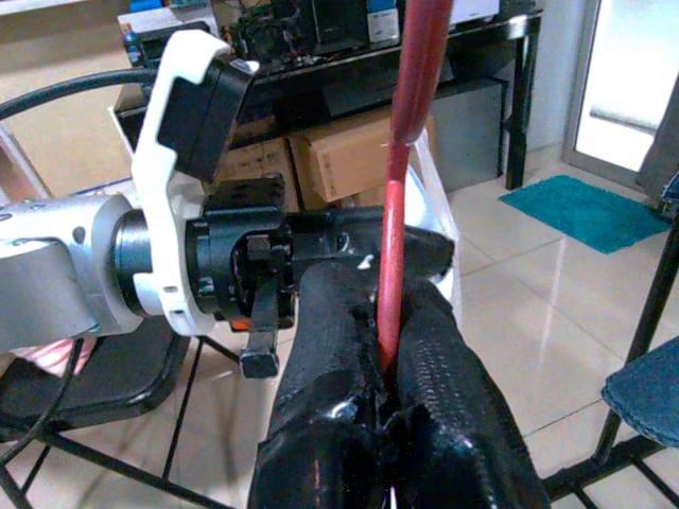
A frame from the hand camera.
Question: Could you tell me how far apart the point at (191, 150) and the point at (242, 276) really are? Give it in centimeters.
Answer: 5.4 centimeters

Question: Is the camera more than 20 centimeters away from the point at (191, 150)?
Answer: nope

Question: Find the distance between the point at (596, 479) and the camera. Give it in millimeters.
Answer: 808 millimeters

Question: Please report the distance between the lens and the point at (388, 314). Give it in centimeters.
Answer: 7.1 centimeters

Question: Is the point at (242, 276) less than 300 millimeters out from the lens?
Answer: yep

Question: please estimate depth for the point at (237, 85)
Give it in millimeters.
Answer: 146 millimeters

